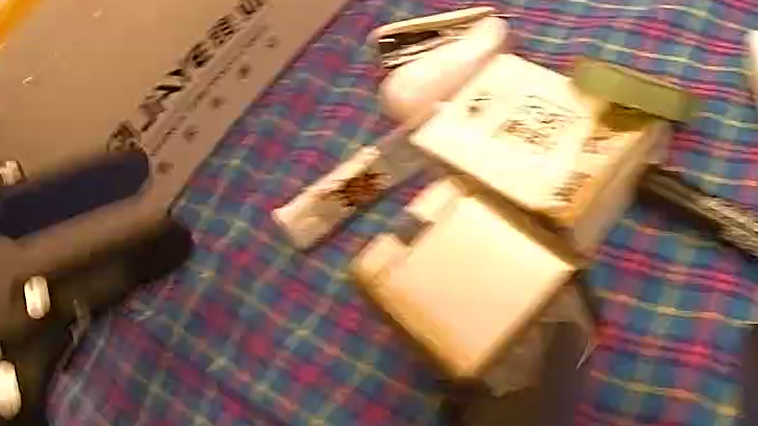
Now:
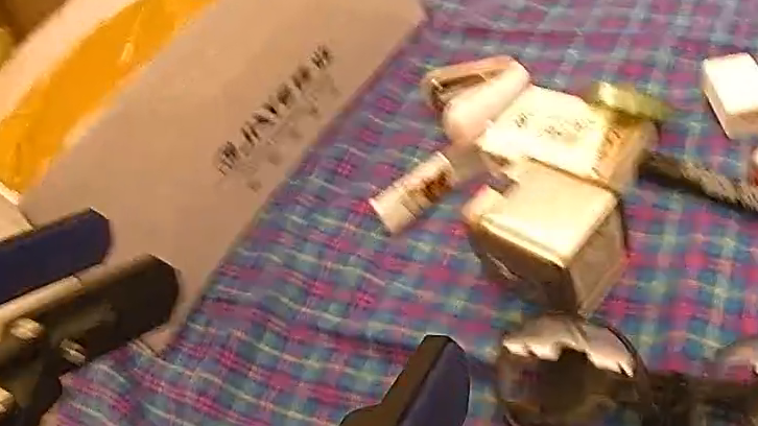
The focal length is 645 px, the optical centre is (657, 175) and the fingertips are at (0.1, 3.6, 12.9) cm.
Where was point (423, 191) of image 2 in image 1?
[340, 196]
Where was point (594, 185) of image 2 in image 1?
[545, 235]
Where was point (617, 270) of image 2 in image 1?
[579, 357]
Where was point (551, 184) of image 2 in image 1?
[478, 232]
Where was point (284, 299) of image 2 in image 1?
[178, 328]
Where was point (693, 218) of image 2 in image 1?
[706, 281]
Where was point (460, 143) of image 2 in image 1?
[399, 131]
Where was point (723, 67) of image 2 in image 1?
out of view
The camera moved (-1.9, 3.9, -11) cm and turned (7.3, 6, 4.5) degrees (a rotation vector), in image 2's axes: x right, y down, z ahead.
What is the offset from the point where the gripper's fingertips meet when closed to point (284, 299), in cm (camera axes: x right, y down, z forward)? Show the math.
Same point in image 1: (178, 328)
Lens distortion: too large to triangulate
Estimated depth: about 28.2 cm
Right of the camera: about -18.8 cm
Down from the camera: about 6.2 cm
Offset = (right, down, depth) - fingertips = (-18.8, 6.2, 28.2) - (0.1, 3.6, 12.9) = (-18.9, 2.6, 15.3) cm
Would closing now pinch that exact spot? no
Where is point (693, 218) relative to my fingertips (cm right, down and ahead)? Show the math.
Same point in image 1: (706, 281)
Lens distortion: small
Corrected for the turn = (706, 281) rotated by (-7.3, -6, -4.5) degrees = (650, 366)
Shift in y = 366 - 218 = 148 px
Pixels from centre = 366 - 175 = 191 px
Depth = (focal length * move down - pixels from centre * move ahead) / shift = (645 * 3.9 - 191 * (-11)) / 148 = (2515.5 - (-2101)) / 148 = 4616.5 / 148 = 31.2 cm
Right of the camera = (x - centre x) * depth / focal length = (693 - 657) * 31.2 / 645 = 1.7 cm
Down from the camera = (y - centre y) * depth / focal length = (218 - 175) * 31.2 / 645 = 2.1 cm
Offset = (right, down, depth) - fingertips = (1.7, 2.1, 31.2) - (0.1, 3.6, 12.9) = (1.6, -1.5, 18.3) cm
Would closing now pinch that exact spot? no
